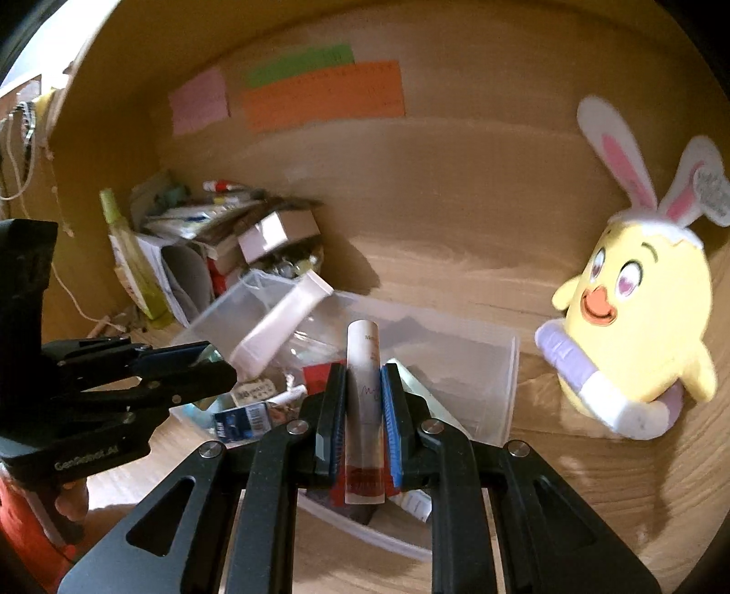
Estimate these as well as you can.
When you look at this picture and think about how far things are from the camera, which would you say is nearer, the spot at pixel <502, 336> or the slim white tube located at <362, 392>? Format: JSON
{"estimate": "slim white tube located at <362, 392>"}
The spot at pixel <414, 467> is how far from the camera? (in centimetres) Format: JSON
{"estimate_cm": 6.7}
Give the depth of the spot at pixel <564, 161> relative to the camera. (in centimetres) Format: JSON
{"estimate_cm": 18.7}
